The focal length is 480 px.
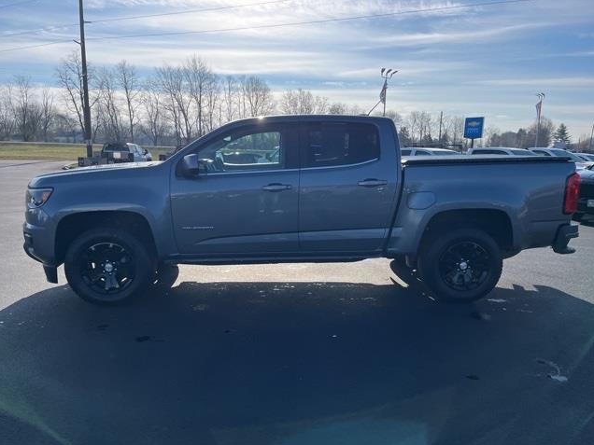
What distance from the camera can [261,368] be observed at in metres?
3.92

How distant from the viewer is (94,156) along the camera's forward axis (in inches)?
1248

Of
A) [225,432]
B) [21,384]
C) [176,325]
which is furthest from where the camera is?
[176,325]

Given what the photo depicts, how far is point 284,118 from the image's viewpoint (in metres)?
5.31

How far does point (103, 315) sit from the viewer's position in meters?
5.09

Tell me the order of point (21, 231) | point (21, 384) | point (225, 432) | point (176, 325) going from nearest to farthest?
point (225, 432) < point (21, 384) < point (176, 325) < point (21, 231)

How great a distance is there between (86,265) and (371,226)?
10.5 feet

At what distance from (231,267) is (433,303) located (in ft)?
10.2

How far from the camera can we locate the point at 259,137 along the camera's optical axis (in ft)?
17.4

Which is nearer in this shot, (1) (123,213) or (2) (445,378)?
(2) (445,378)

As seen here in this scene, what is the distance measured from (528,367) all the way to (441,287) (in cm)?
157

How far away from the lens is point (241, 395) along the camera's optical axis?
3497mm

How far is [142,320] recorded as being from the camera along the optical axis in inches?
196

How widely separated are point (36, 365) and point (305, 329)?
2387mm

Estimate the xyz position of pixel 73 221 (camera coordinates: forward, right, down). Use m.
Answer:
(5.21, -2.45, -0.01)

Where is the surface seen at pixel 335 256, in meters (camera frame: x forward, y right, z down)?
(5.37, 0.44, 0.38)

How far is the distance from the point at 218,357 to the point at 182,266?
3.35 metres

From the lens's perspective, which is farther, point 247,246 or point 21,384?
point 247,246

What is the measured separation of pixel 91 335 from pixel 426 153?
16.7m

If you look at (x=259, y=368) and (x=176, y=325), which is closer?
(x=259, y=368)

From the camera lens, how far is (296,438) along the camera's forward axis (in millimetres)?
2971

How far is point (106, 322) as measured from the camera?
4.91 meters

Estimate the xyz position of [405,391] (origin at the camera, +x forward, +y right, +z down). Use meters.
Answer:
(3.57, 0.82, 1.27)
